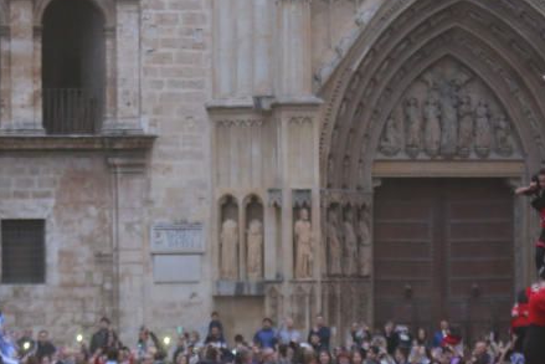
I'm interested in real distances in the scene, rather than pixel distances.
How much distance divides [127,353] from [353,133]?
9.46 meters

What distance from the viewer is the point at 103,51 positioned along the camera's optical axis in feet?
119

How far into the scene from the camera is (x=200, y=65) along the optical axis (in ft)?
119

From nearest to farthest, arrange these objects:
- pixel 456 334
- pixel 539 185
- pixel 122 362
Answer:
pixel 539 185 → pixel 122 362 → pixel 456 334

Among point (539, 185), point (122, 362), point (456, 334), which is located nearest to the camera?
point (539, 185)

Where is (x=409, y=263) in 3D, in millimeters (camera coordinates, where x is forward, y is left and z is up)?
(38237, -2579, -1548)

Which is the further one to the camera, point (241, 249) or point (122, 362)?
point (241, 249)

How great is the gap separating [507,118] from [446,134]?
1.29 m

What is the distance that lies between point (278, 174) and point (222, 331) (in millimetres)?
2929

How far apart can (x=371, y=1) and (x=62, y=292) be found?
7.61 meters

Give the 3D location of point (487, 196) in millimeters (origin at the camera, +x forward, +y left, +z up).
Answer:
(38765, -4109, -285)

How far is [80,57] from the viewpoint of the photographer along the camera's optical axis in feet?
127

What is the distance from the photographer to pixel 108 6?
36.1m

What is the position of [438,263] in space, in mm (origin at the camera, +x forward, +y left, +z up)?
(38340, -3149, -1551)

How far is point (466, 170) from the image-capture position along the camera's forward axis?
126 feet

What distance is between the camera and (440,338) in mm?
35053

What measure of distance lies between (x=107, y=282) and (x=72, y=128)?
10.7 feet

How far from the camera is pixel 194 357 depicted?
30.6 meters

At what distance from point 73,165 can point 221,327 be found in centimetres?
397

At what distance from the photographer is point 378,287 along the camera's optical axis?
37.9 meters

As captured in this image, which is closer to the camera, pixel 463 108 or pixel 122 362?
pixel 122 362

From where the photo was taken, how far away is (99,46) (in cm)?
3673

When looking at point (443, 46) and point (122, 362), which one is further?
point (443, 46)
